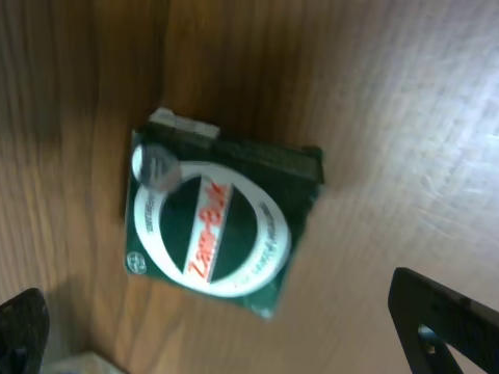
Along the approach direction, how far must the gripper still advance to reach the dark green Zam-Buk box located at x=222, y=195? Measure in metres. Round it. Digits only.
0.03

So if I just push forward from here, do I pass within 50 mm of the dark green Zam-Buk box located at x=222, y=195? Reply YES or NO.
YES.

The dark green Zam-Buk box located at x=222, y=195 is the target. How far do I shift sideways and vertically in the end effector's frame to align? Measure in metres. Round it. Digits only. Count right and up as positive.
0.01, 0.02

